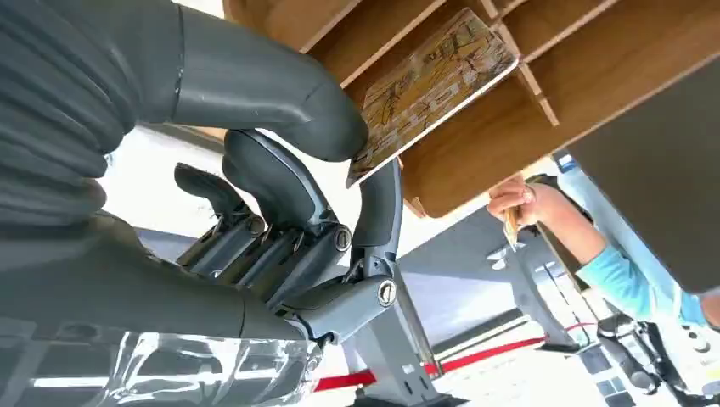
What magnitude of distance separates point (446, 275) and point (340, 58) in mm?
3639

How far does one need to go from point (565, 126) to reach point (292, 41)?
162mm

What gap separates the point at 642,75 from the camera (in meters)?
0.200

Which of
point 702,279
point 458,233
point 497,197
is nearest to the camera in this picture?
point 702,279

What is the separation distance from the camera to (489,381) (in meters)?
6.672

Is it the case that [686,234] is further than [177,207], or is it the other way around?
[177,207]

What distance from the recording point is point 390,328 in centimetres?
146.3

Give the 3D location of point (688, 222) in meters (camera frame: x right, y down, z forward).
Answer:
(0.200, 0.010, 0.222)

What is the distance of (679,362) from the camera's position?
161.4 centimetres

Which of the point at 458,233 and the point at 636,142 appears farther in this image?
the point at 458,233

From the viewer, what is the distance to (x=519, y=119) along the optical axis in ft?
0.769

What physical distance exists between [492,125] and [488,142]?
0.012 metres

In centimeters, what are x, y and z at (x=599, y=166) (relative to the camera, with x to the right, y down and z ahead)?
(18.3, -3.1, 27.9)

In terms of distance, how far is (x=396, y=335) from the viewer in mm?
1467

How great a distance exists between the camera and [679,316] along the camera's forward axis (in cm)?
70.4

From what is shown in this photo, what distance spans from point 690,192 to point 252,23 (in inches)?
11.26

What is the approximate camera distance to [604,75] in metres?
0.211
